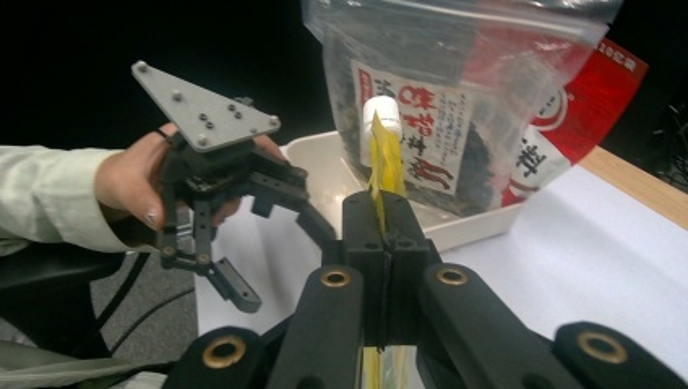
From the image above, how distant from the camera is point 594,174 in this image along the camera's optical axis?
47.7 centimetres

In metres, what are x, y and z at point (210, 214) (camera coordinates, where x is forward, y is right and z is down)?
(0.250, -0.095, 0.014)

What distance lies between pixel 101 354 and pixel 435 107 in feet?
1.625

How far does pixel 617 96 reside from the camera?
251mm

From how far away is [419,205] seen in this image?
38.1 centimetres

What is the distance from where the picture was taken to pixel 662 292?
320 mm

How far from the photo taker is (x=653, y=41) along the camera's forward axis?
4.027 feet

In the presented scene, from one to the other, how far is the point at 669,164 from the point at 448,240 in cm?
171.7

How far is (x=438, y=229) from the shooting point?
1.083ft

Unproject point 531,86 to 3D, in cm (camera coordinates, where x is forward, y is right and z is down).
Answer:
(22.1, 11.8, -6.8)

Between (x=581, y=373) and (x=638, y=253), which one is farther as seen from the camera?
(x=638, y=253)

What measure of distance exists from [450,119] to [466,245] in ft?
0.523

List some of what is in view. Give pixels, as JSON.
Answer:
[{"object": "pouch", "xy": [387, 166]}]

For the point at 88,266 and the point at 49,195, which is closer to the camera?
the point at 49,195

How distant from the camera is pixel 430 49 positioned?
0.230 m

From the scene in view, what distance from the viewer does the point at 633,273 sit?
33.7cm

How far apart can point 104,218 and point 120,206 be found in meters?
0.034

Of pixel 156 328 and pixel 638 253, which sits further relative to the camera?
pixel 156 328
